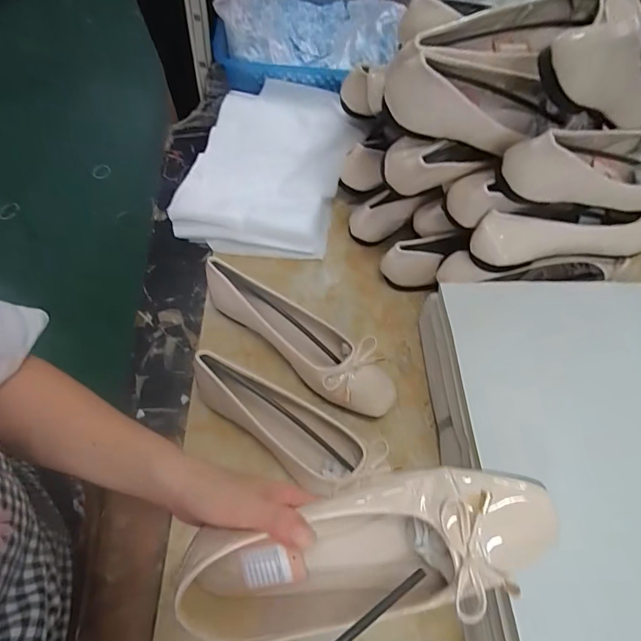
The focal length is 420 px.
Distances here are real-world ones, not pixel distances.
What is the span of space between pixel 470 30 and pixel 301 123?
1.002 ft

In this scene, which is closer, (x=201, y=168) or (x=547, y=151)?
(x=547, y=151)

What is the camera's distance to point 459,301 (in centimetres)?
45.9

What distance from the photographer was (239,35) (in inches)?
28.38

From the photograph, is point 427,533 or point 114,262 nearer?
point 427,533

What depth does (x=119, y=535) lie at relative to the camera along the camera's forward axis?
0.387m

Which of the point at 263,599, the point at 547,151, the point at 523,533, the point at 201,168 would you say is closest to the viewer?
the point at 523,533

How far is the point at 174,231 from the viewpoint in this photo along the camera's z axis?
1.869ft

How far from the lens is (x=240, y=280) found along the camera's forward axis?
0.475 meters

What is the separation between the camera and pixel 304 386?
1.526ft

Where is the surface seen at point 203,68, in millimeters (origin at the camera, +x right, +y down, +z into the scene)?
(-252, -541, 919)

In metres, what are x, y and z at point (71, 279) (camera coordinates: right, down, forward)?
(-1.031, -0.167, 1.708)

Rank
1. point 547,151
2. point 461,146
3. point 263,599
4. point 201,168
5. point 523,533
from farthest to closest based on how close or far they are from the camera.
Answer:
point 201,168 → point 461,146 → point 547,151 → point 263,599 → point 523,533

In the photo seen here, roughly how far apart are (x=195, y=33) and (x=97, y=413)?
0.891 m

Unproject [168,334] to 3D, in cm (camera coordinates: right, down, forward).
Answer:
(-18.6, 1.7, 50.6)

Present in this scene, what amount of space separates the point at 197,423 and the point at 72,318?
1551 mm

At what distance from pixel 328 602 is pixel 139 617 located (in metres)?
0.190

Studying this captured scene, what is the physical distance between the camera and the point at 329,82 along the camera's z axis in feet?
2.374

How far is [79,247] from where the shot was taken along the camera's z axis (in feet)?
5.555

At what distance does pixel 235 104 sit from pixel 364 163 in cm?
26.4

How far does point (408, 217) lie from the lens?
573mm

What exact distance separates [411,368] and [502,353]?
99 millimetres
